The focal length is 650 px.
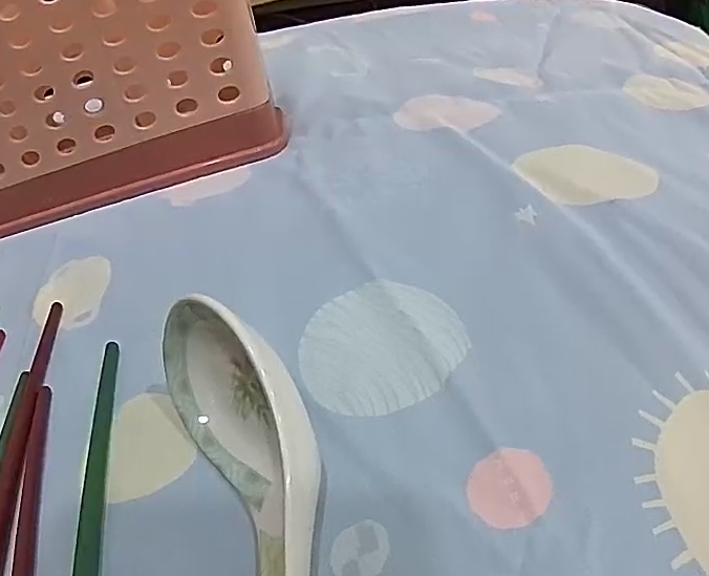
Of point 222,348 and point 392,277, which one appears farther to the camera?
point 392,277

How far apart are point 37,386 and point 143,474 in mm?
60

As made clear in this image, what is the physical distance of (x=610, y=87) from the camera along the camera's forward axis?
302 mm

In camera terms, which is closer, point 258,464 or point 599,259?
point 258,464

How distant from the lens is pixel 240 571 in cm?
12.4

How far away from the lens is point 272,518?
0.127m

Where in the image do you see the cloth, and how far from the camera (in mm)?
[656, 284], 173 mm

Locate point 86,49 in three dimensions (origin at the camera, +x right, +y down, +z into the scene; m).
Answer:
(-0.106, -0.106, 0.245)

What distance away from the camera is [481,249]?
0.197m

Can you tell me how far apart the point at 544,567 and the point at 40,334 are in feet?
0.574

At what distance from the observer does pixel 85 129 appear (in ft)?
0.873

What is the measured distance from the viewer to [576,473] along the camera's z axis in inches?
5.15

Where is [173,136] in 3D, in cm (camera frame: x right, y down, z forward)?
(-7.7, -7.0, 27.6)

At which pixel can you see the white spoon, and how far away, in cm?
(258,475), 14.2 cm

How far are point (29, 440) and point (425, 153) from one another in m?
0.177

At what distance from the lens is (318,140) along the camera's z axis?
0.929 ft

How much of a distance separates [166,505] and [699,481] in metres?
0.122

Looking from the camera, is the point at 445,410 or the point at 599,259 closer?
the point at 445,410

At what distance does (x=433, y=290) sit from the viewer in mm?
186
